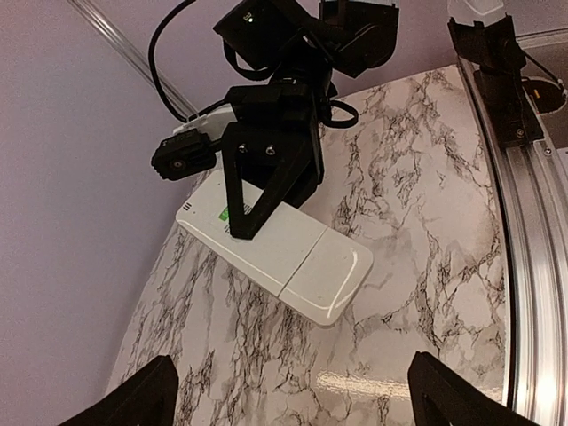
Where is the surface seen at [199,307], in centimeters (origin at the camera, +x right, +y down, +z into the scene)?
(-15.7, 15.4, 49.1)

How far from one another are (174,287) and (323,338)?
1.194 feet

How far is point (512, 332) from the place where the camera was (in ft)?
0.70

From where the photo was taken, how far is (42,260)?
48.5cm

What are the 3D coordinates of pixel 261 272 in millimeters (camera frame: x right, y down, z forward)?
(-17, 32, 178)

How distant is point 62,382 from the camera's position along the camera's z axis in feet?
1.51

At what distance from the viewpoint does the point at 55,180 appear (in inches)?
20.77

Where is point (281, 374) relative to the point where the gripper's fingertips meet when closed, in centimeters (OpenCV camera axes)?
(-1.0, 13.5, 23.8)

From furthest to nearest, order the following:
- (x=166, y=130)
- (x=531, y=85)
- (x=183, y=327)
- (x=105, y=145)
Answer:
(x=166, y=130) > (x=105, y=145) > (x=183, y=327) > (x=531, y=85)

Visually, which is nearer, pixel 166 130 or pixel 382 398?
pixel 382 398

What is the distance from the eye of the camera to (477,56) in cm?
28.8

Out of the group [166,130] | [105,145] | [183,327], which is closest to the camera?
[183,327]

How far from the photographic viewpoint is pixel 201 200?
0.21 m

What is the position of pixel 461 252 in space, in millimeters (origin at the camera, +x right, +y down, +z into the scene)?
(189, 36, 291)

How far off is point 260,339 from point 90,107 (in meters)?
0.67

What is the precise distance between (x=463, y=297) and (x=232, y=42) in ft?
1.07

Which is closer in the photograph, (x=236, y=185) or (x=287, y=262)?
(x=287, y=262)

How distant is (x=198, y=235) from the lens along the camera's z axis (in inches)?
7.81

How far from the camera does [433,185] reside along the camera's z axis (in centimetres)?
36.2

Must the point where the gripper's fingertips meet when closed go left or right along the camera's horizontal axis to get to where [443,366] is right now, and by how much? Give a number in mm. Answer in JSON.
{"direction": "right", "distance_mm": 47}

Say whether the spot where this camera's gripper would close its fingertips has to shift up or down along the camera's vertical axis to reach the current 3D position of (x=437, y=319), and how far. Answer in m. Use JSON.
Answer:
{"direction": "down", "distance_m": 0.049}

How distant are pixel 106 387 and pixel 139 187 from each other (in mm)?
504

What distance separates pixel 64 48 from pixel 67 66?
57mm

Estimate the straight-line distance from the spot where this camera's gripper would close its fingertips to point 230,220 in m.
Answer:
0.12

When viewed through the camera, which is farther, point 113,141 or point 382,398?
point 113,141

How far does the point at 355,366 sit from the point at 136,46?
0.91m

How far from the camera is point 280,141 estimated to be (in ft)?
0.65
